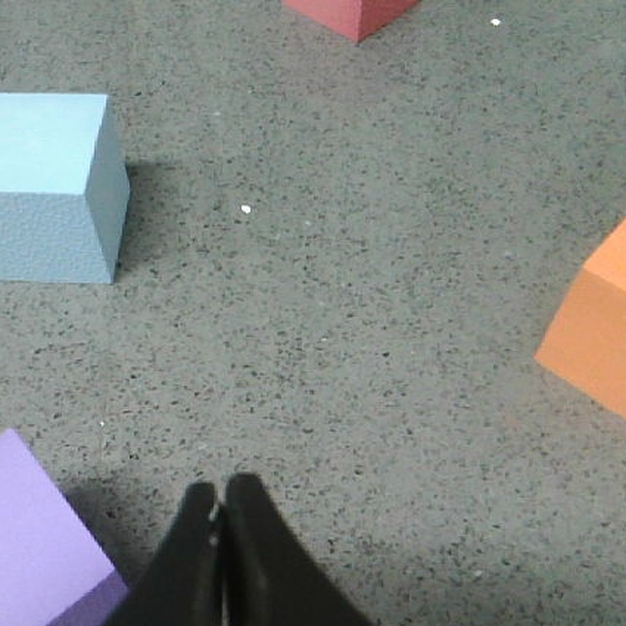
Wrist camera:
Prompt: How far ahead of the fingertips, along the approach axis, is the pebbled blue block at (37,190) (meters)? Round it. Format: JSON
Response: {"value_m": 0.20}

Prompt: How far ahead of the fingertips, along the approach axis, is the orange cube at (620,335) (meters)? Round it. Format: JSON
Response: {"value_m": 0.15}

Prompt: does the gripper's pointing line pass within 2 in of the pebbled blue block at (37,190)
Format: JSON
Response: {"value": false}

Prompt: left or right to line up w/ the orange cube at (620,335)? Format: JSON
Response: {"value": "right"}

